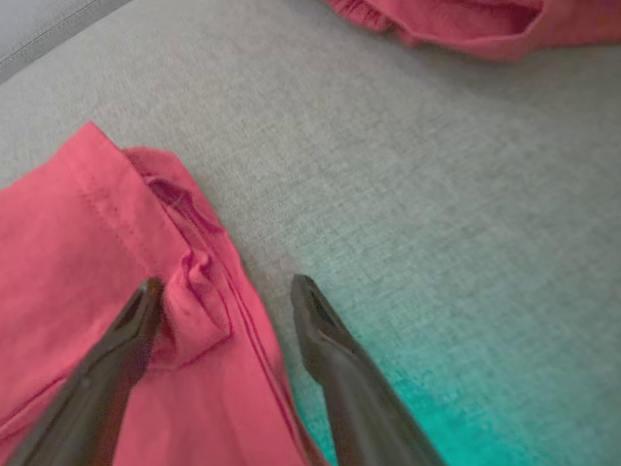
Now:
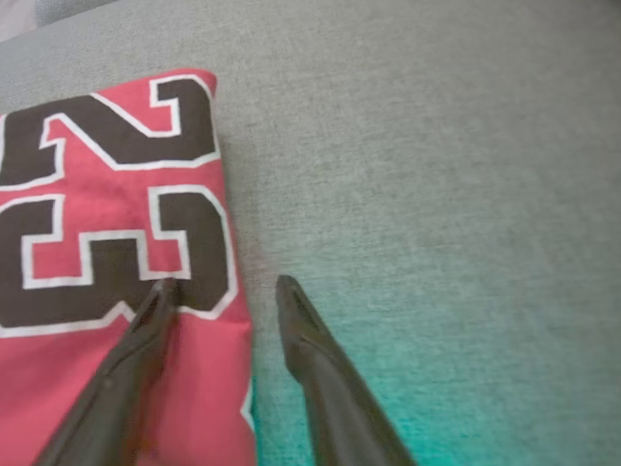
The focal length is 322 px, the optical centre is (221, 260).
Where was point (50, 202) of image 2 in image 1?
moved
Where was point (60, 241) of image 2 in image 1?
moved
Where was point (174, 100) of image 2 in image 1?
moved
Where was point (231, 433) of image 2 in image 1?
out of view
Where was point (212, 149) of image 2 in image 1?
moved
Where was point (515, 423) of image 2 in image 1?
out of view
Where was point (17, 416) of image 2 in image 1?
out of view
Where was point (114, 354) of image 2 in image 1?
on the gripper
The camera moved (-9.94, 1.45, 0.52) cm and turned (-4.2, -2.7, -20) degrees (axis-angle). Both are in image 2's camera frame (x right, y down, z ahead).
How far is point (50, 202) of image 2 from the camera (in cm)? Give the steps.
Same point in image 1: it moved, so can't triangulate
Depth by eye ≈ 9.9 cm
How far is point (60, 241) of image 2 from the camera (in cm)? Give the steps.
Same point in image 1: it moved, so can't triangulate
Depth by eye ≈ 9.6 cm
